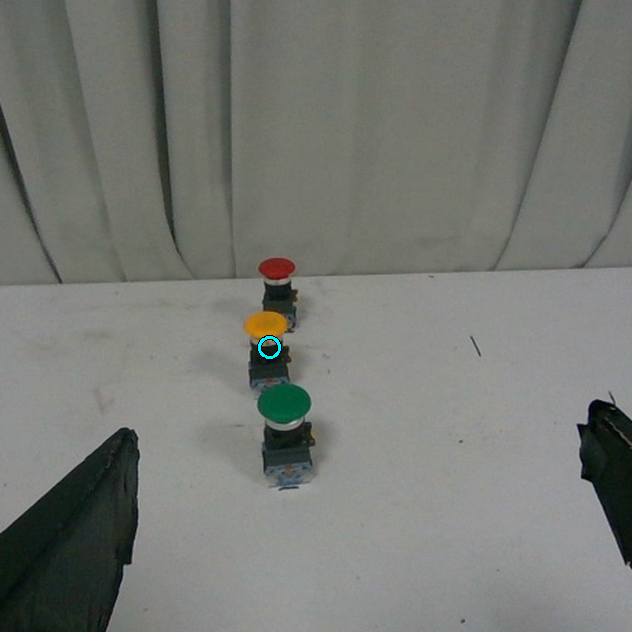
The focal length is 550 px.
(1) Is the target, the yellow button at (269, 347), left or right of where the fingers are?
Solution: left
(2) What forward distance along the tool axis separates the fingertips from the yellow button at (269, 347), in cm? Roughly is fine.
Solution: about 33 cm
